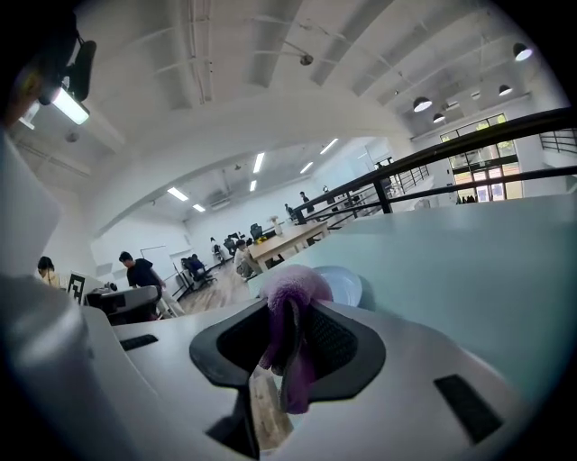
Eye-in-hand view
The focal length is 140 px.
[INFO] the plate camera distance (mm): 319
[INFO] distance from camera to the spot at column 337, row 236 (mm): 700
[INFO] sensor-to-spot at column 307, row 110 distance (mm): 2388
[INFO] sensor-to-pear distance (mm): Pear not visible.
